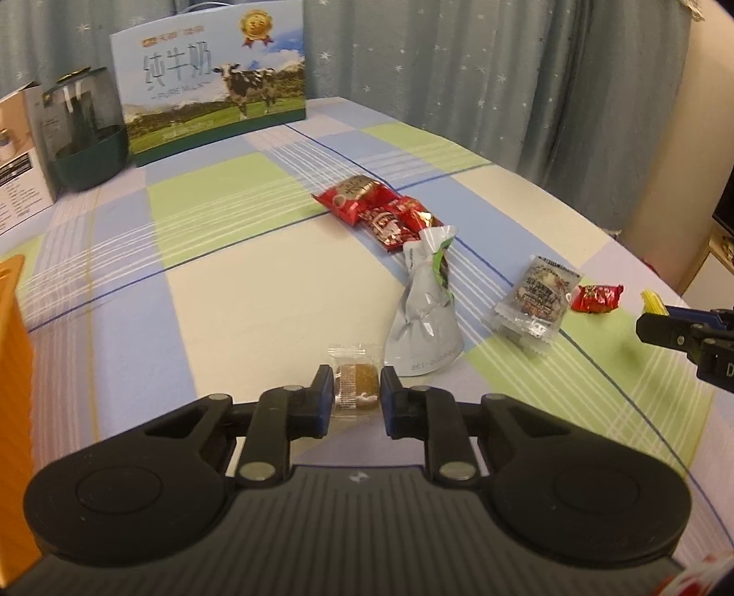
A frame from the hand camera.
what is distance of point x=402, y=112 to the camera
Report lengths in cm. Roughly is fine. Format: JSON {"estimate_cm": 80}
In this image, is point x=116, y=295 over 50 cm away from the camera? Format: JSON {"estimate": false}
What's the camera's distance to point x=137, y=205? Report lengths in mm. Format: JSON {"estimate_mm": 306}
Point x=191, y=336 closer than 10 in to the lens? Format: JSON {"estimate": true}
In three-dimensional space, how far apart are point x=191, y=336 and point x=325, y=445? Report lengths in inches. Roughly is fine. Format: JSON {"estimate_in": 4}
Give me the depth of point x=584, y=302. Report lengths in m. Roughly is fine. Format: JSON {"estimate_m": 0.21}
